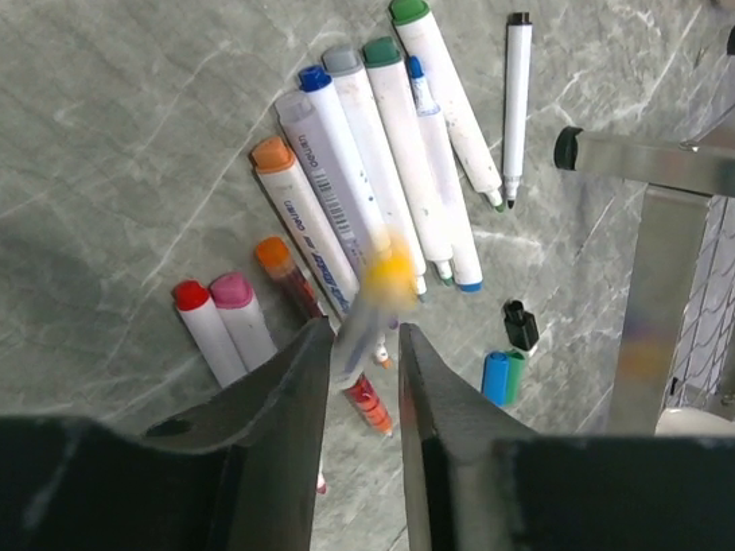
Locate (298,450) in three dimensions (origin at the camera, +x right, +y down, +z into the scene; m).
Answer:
(-0.013, 0.033, 0.100)

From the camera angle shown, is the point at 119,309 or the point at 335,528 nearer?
the point at 119,309

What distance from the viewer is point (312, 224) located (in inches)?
6.75

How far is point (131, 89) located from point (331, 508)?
7.58 inches

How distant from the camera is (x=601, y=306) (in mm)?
392

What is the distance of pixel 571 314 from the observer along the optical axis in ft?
1.177

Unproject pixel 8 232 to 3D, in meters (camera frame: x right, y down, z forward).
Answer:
(-0.084, -0.010, 0.125)

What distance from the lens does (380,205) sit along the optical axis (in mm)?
193

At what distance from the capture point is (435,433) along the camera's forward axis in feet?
0.238

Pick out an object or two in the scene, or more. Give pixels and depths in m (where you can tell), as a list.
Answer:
- black cap [520,326]: 0.289 m
- white pens [388,144]: 0.186 m
- blurred pen [384,278]

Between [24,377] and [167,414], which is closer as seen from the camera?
[24,377]

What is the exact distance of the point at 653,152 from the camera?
247 mm

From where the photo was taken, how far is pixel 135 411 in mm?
161

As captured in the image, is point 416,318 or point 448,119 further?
point 416,318

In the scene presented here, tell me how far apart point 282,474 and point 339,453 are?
0.153 m

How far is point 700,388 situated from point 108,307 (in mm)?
617

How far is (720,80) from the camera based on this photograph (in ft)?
1.393

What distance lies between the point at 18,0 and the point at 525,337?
26.2 centimetres
